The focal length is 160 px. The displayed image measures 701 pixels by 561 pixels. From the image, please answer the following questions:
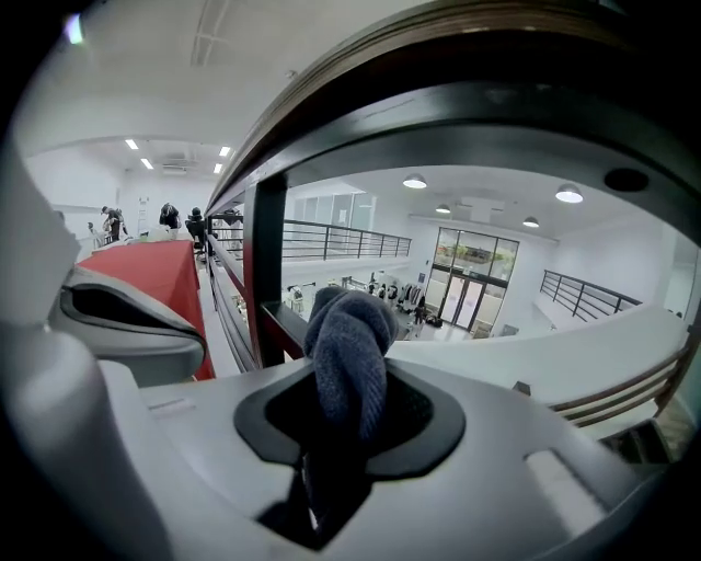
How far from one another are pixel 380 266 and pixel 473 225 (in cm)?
438.0

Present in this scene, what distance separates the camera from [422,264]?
7446mm

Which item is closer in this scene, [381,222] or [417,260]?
[381,222]

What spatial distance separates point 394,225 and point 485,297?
195.42 inches

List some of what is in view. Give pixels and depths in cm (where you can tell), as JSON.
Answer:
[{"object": "long dark-brown wooden handrail", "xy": [438, 65]}, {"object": "bunched blue-grey knitted cloth", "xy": [351, 352]}, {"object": "black metal post", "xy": [264, 275], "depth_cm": 18.4}]

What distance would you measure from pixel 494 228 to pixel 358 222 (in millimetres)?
5389

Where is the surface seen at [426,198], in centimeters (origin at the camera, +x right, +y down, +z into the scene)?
(303.1, -322.7, 618.4)

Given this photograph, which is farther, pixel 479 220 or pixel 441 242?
pixel 441 242

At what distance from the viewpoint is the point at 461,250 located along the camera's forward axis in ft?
21.021

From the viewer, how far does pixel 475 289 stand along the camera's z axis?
616.2 centimetres

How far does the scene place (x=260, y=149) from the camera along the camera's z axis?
0.125m

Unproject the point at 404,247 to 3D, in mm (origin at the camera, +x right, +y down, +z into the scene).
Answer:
(2399, -1379, 7524)

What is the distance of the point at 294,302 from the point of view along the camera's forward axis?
6.475 metres

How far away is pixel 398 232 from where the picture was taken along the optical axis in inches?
266.56

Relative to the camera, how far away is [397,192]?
17.375ft

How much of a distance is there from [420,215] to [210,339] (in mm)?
7693

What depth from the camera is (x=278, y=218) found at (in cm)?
17.5

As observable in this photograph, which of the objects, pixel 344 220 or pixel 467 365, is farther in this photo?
pixel 344 220
